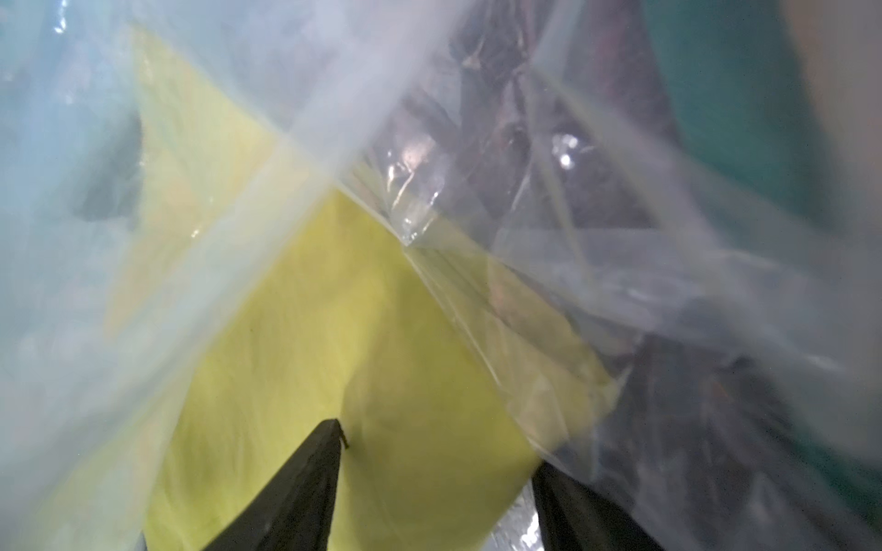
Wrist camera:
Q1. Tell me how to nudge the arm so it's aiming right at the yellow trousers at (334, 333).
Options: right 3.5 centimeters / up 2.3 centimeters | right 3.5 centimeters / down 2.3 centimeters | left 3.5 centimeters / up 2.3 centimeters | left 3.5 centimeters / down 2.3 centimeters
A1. left 3.5 centimeters / up 2.3 centimeters

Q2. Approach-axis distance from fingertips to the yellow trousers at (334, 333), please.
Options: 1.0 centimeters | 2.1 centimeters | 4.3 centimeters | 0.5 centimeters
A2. 2.1 centimeters

